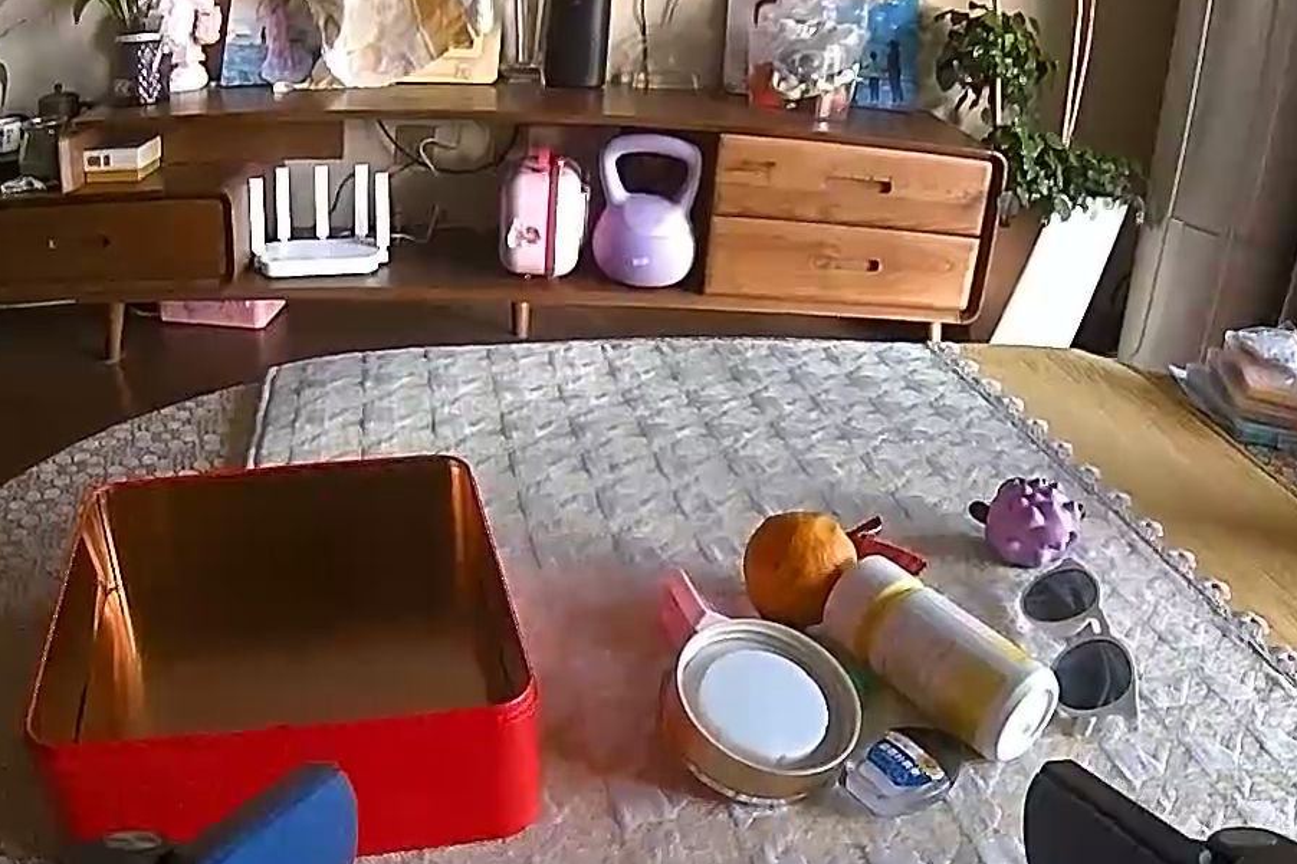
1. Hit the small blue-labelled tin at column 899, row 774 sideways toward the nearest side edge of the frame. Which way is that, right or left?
Right.
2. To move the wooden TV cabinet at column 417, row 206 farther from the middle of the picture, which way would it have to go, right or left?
Left.
